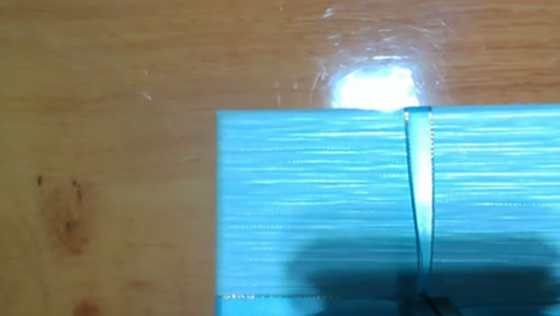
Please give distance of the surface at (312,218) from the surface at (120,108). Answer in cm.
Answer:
17.9 cm.
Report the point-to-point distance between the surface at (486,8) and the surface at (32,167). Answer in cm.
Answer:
26.0 cm.
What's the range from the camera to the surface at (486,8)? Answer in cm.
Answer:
31.9 cm.
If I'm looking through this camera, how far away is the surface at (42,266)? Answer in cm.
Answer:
34.2 cm.
